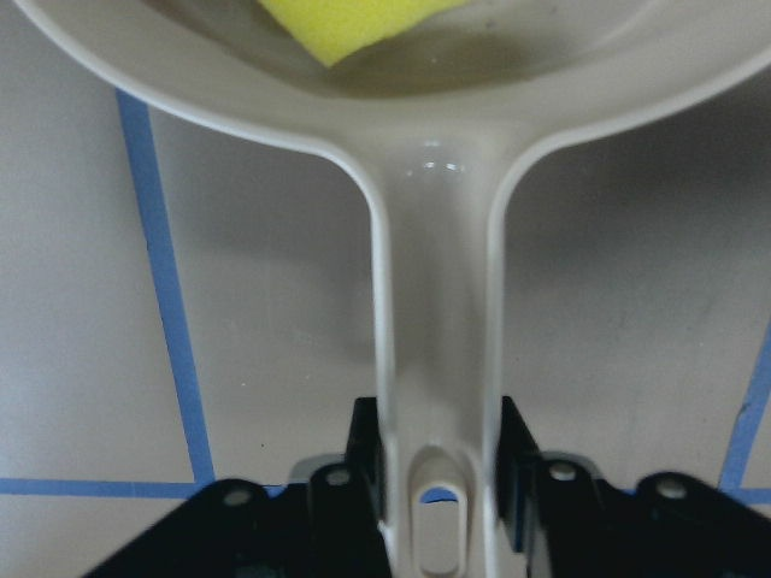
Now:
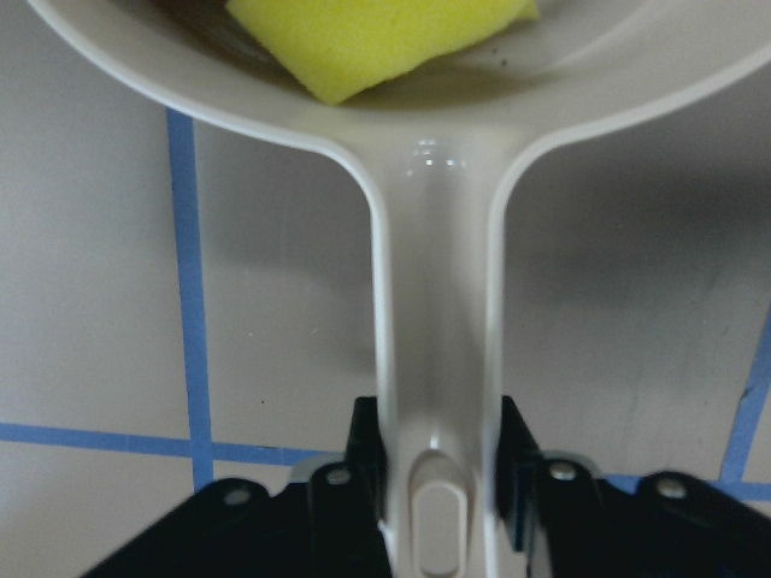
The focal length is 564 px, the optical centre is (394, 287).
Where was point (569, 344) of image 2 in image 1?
[565, 370]
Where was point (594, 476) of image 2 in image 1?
on the gripper
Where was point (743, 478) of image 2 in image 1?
[742, 485]
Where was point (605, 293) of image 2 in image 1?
[600, 319]
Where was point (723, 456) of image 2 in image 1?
[721, 467]
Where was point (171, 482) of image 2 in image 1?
hidden
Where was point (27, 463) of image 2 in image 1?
[31, 502]
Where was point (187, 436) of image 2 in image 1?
[187, 471]
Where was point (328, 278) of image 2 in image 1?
[316, 318]
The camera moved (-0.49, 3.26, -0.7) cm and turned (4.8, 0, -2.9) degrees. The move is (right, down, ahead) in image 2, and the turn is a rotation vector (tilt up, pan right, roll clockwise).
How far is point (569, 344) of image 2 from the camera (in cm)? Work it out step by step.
Same point in image 1: (565, 370)
Lens distortion: small
Corrected for the turn = (565, 370) rotated by (-4.8, 0, 2.9) degrees = (562, 428)
Parallax in y = 428 − 344 = 84 px
Pixels from centre = 428 − 287 = 141 px
Depth = (focal length × move down − pixels from centre × move ahead) / parallax = (564 × 3.26 − 141 × (-0.7)) / 84 = (1838.64 − (-98.7)) / 84 = 1937.34 / 84 = 23.1 cm
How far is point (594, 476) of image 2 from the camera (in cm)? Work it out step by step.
Same point in image 1: it moves with the camera, so can't triangulate
Depth by eye ≈ 10.9 cm
